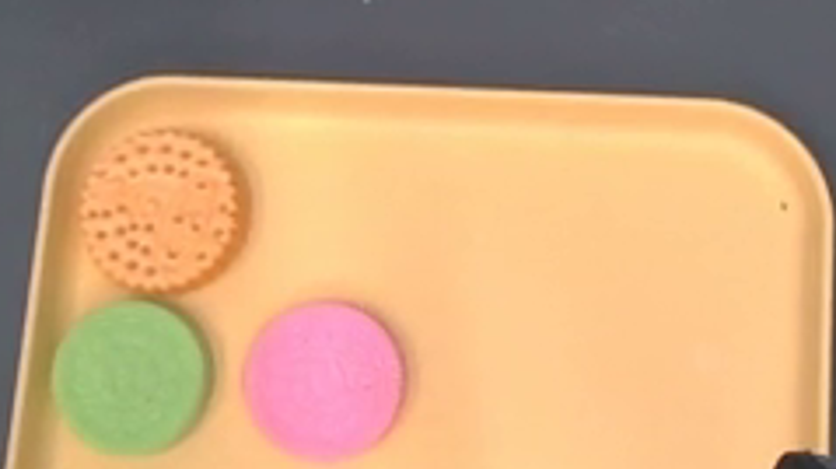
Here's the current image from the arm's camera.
the pink round @ (x=327, y=376) - width: 0.045 metres
the pink round @ (x=327, y=376) depth estimate: 0.382 metres
the green round @ (x=131, y=376) width across: 0.044 metres
sensor-to-green round @ (x=131, y=376) distance: 0.385 metres
real distance the green round @ (x=131, y=376) to the dotted orange round @ (x=162, y=197): 0.052 metres
gripper opening for the dotted orange round @ (x=162, y=197): 0.047 metres
